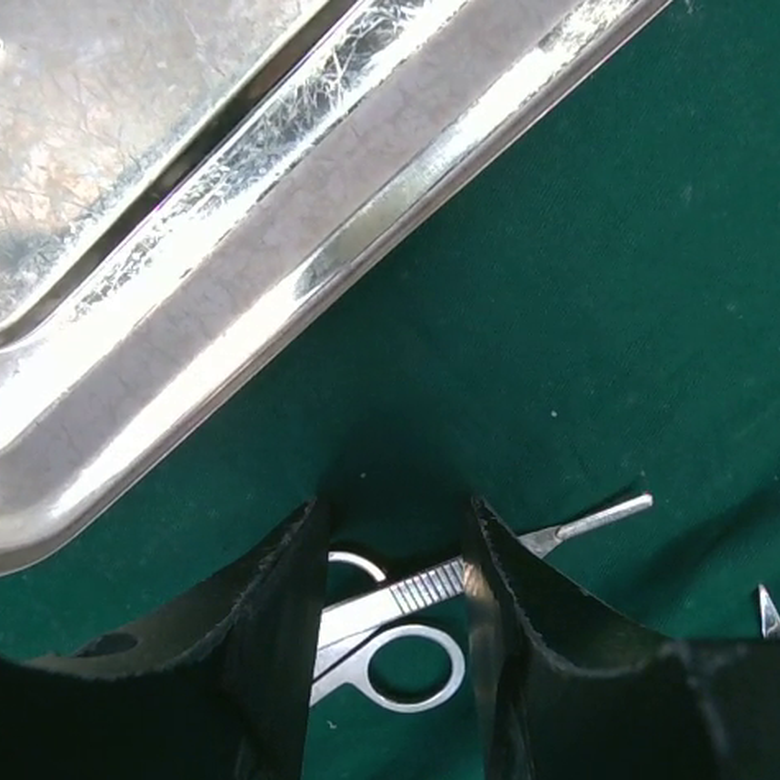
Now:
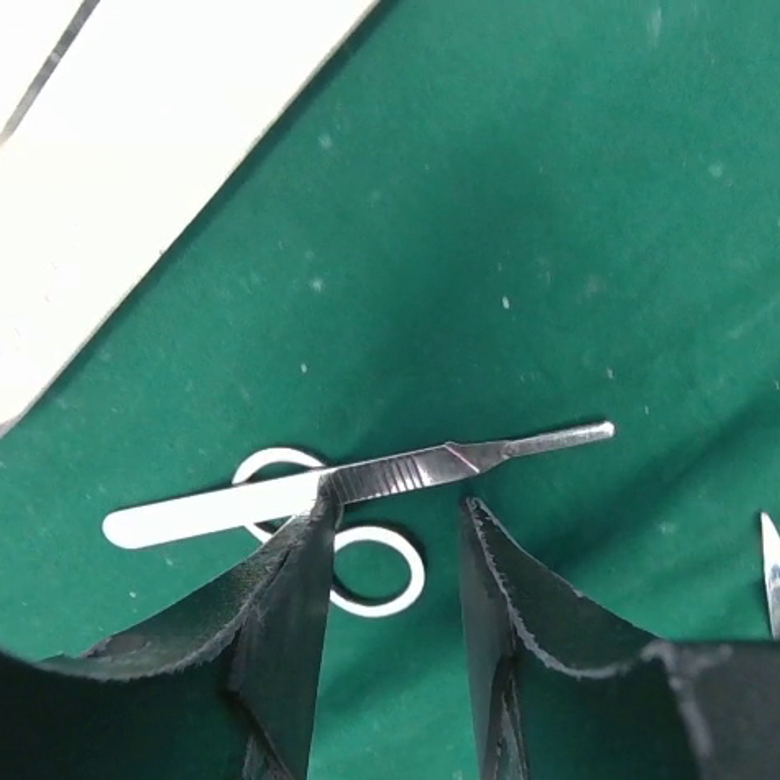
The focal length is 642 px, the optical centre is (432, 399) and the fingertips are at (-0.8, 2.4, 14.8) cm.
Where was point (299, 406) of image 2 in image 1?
[358, 511]
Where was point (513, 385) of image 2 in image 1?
[558, 484]
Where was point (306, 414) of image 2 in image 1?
[363, 518]
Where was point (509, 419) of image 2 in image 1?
[555, 514]
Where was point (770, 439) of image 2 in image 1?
[771, 523]
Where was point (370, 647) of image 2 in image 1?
[408, 743]
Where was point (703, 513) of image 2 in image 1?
[715, 588]
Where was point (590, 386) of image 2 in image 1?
[625, 482]
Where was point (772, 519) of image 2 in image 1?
[767, 589]
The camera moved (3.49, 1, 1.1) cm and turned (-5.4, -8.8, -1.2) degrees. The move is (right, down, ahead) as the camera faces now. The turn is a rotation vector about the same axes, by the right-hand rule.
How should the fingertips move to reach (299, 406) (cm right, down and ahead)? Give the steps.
Same point in image 1: (358, 511)
Lens distortion: small
Without the rotation = (358, 511) rotated by (5.4, 8.8, 1.2) degrees = (456, 448)
Shift in x = 456 - 299 = 157 px
Pixels from centre = 456 - 432 = 24 px
Depth = (focal length * move right - pixels from centre * move ahead) / shift = (642 * 3.49 - 24 * 1.1) / 157 = (2240.58 - 26.4) / 157 = 2214.18 / 157 = 14.1 cm
Right of the camera = (x - centre x) * depth / focal length = (299 - 432) * 14.1 / 642 = -2.9 cm
Down from the camera = (y - centre y) * depth / focal length = (406 - 399) * 14.1 / 642 = 0.2 cm
From the fingertips = (right, down, depth) - fingertips = (-2.9, 0.2, 14.1) - (-0.8, 2.4, 14.8) = (-2.1, -2.2, -0.7) cm
Between the fingers? no
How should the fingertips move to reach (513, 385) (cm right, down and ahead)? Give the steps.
Same point in image 1: (558, 484)
Lens distortion: small
Without the rotation = (558, 484) rotated by (5.4, 8.8, 1.2) degrees = (662, 429)
Shift in x = 662 - 513 = 149 px
Pixels from centre = 662 - 432 = 230 px
Depth = (focal length * move right - pixels from centre * move ahead) / shift = (642 * 3.49 - 230 * 1.1) / 149 = (2240.58 - 253) / 149 = 1987.58 / 149 = 13.3 cm
Right of the camera = (x - centre x) * depth / focal length = (513 - 432) * 13.3 / 642 = 1.7 cm
Down from the camera = (y - centre y) * depth / focal length = (385 - 399) * 13.3 / 642 = -0.3 cm
From the fingertips = (right, down, depth) - fingertips = (1.7, -0.3, 13.3) - (-0.8, 2.4, 14.8) = (2.5, -2.7, -1.5) cm
Between the fingers? no
